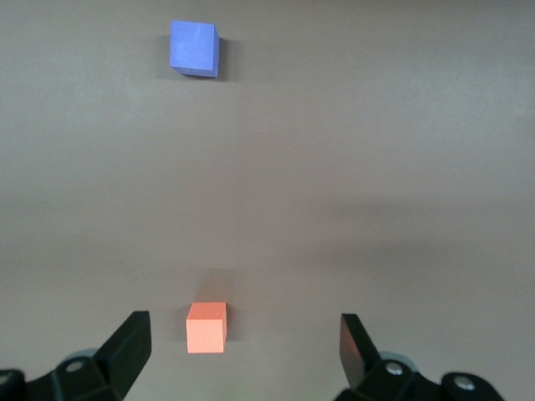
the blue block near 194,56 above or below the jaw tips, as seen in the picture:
above
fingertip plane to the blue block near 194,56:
316 millimeters
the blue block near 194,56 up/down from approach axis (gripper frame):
up by 228 millimeters
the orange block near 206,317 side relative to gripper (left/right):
left
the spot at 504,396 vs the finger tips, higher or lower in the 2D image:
lower
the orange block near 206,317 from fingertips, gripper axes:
left by 92 millimeters, down by 179 millimeters, forward by 365 millimeters
